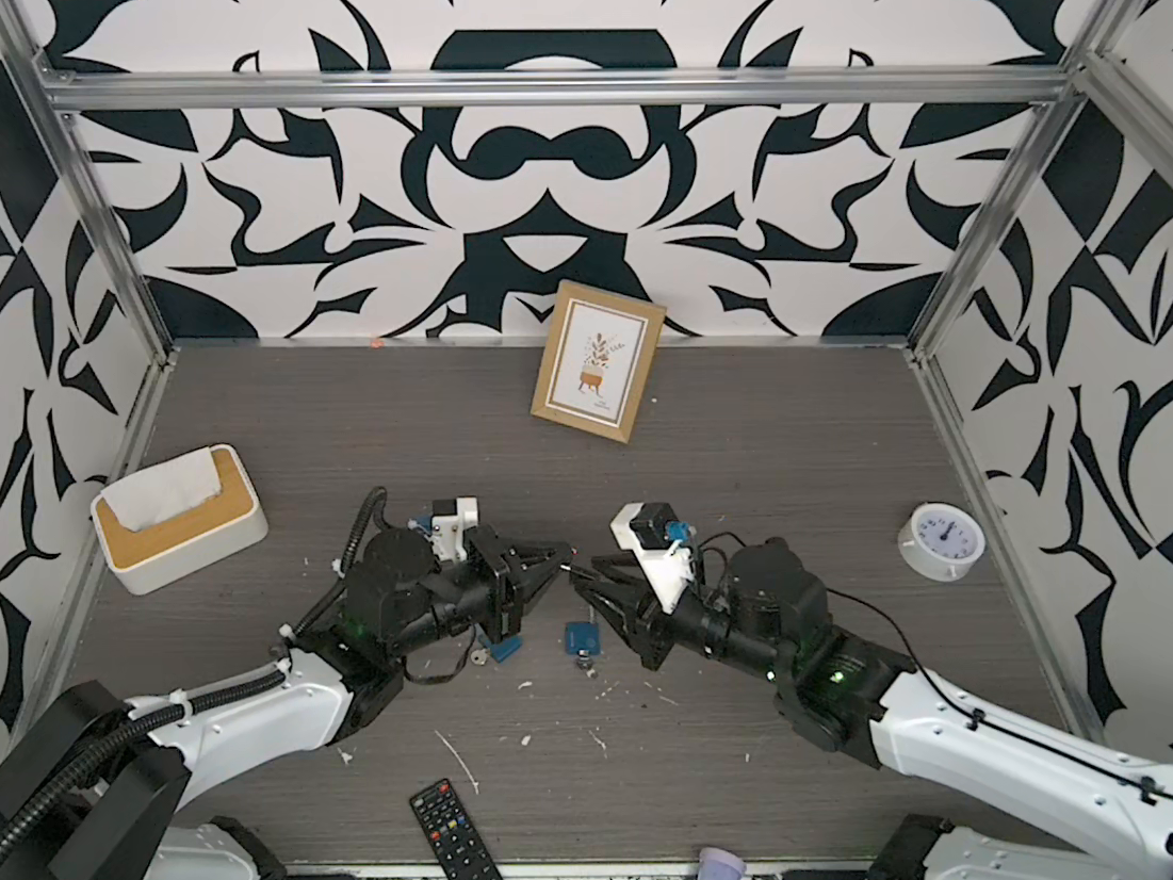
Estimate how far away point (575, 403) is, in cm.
112.1
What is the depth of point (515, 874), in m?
0.789
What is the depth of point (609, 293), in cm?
105.9
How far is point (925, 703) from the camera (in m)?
0.561
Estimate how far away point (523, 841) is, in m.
0.804
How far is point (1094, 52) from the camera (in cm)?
90.7
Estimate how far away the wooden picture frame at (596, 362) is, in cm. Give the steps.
Edges: (541, 349), (651, 376)
True size ≈ 15.3 cm
Apparent size = √((651 − 541)² + (376 − 349)²) = 113 px
Focal length ≈ 810 px
Depth = focal length × true size ÷ apparent size = 810 × 15.3 ÷ 113 = 109.7 cm
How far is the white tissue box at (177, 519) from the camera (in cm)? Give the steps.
Edges: (153, 468), (201, 570)
True size ≈ 13.7 cm
Apparent size = √((201 − 153)² + (570 − 468)²) = 113 px
Depth = focal length × true size ÷ apparent size = 810 × 13.7 ÷ 113 = 98.2 cm
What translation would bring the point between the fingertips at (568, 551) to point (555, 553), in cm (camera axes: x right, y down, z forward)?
-1.3, 0.1, -0.5
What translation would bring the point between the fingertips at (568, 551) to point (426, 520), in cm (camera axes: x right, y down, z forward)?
-13.9, -2.9, 0.8
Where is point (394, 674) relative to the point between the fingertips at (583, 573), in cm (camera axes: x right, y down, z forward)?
-16.5, 6.2, -11.4
